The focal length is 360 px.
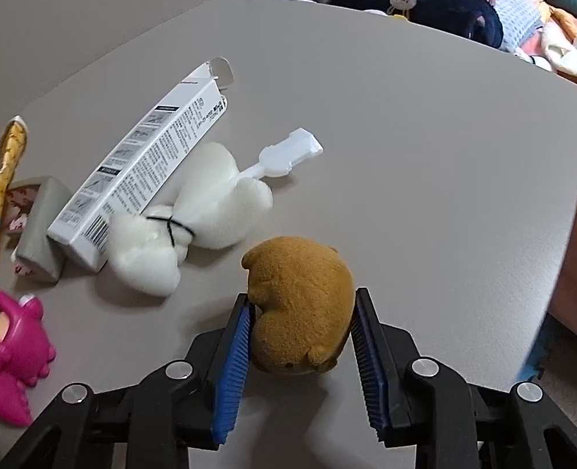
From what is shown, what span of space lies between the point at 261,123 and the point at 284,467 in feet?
0.632

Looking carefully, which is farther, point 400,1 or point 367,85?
point 400,1

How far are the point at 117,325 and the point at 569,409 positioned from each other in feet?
3.348

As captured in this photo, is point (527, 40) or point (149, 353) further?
point (527, 40)

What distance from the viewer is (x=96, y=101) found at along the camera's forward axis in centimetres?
28.5

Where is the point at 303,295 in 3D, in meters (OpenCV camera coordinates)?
(0.004, 0.018, 0.103)

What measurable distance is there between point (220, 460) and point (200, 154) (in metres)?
0.133

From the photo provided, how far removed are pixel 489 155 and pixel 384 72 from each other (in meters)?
0.108

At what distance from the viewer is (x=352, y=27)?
0.299 meters

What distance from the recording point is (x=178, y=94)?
208 mm

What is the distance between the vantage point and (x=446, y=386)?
7.0 centimetres

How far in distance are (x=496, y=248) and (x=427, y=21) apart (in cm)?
41.9

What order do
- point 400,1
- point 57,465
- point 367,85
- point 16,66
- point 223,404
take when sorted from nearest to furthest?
point 57,465 → point 223,404 → point 367,85 → point 16,66 → point 400,1

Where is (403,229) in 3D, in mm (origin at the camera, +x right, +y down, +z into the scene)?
(53, -2, 159)

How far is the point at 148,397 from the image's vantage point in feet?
0.226

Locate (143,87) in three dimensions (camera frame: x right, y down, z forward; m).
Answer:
(-0.132, -0.130, 0.281)

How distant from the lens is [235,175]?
0.158m

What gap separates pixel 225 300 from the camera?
0.492 feet

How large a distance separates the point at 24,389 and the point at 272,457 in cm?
12.4

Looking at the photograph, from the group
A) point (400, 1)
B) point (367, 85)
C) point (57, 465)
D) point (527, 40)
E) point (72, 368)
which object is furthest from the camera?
point (527, 40)

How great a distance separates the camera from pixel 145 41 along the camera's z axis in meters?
0.362

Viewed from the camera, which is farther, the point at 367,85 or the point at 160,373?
the point at 367,85

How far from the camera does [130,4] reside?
1.144 feet
